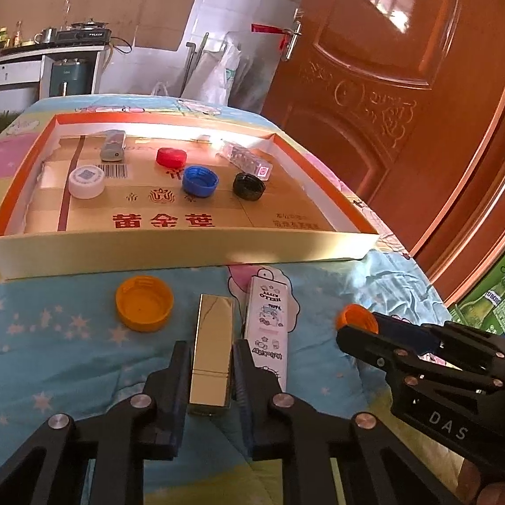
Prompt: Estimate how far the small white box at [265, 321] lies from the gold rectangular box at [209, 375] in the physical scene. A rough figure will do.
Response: ~5 cm

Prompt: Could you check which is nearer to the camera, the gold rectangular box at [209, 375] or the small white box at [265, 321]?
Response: the gold rectangular box

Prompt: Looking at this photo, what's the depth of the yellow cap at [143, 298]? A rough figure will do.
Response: Its depth is about 14 cm.

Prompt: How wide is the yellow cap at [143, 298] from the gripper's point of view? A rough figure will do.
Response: Looks like 3 cm.

